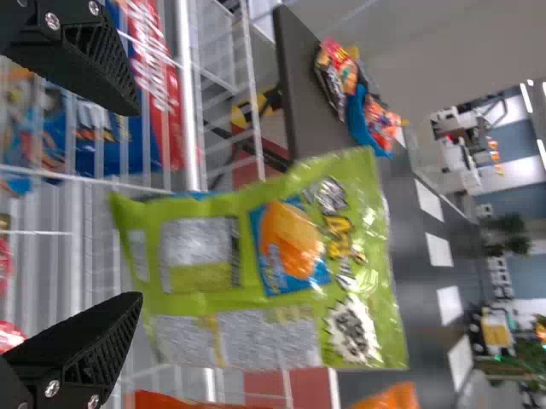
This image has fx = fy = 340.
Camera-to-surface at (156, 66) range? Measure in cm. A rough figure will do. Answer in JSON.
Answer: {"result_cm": 38}
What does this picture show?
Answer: A green snack bag is in front of your black gripper fingers, with a white wire basket holding colourful packages, a dark counter with more snack packets on it, and a room in the background.
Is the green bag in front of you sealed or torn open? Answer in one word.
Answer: Sealed
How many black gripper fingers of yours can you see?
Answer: You can see two black gripper fingers.
